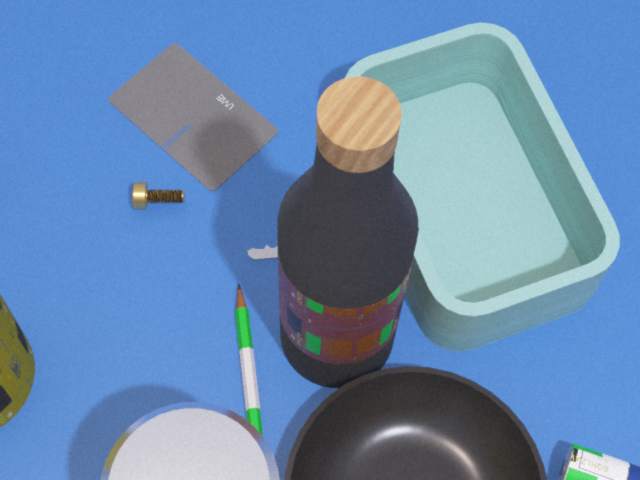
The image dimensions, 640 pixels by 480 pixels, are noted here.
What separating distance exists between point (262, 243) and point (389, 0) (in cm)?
17.5

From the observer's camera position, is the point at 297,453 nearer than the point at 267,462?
No

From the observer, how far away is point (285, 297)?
21.88 inches

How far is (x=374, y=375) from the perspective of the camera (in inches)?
23.82

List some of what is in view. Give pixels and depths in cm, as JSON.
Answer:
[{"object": "bottle", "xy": [346, 239], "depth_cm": 48.2}, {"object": "bin", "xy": [490, 189], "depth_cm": 67.5}]

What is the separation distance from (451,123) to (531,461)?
202mm

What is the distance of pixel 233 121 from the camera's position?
2.268ft

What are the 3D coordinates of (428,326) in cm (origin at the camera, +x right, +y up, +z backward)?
(5.6, -4.5, -62.7)

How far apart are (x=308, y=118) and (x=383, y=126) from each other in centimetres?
26.9

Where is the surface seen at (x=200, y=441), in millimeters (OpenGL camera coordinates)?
(-49, -83, -505)

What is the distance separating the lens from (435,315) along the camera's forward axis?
1.998 feet

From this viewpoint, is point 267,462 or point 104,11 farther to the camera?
point 104,11

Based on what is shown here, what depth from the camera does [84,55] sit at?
0.708 m

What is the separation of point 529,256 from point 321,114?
0.854 feet

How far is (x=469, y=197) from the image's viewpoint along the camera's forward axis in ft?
2.206

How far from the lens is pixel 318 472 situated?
0.599 metres

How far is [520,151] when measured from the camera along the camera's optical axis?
68.5cm

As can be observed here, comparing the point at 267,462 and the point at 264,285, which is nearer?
the point at 267,462
